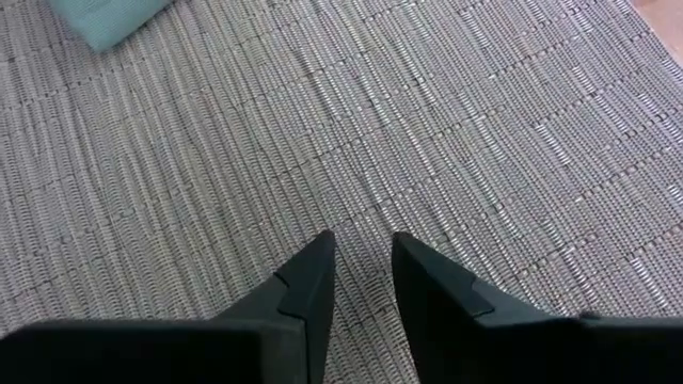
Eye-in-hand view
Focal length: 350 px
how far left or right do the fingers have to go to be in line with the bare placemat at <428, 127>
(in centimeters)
It comes to 2.1 cm to the right.
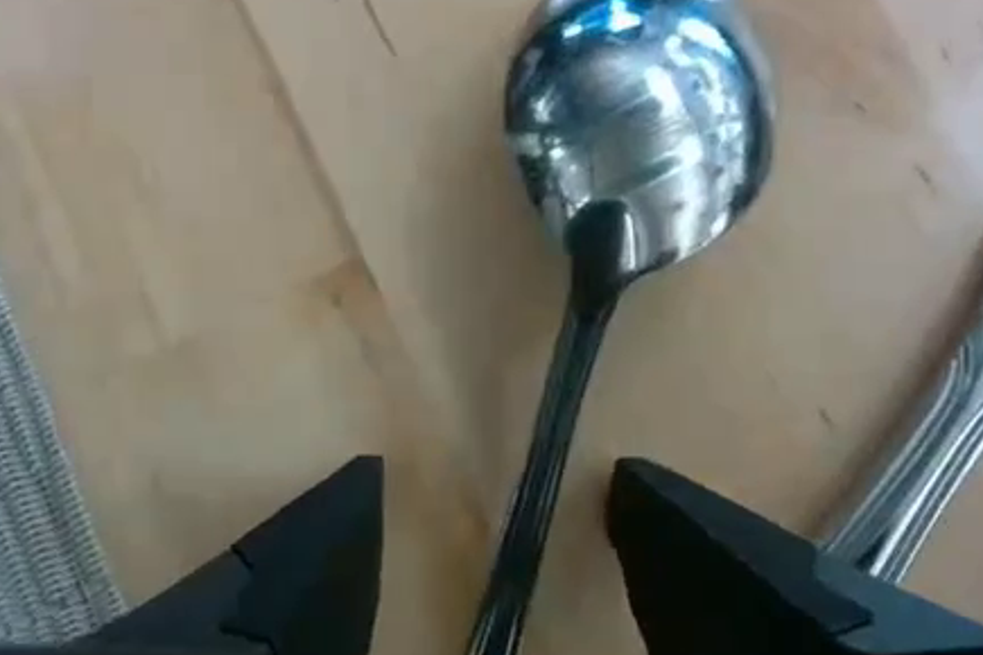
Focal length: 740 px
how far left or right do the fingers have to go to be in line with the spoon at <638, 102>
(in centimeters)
It comes to 1.3 cm to the right.
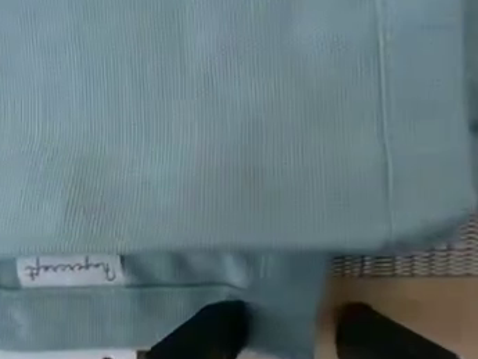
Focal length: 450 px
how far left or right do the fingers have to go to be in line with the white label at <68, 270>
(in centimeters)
It comes to 5.1 cm to the left.
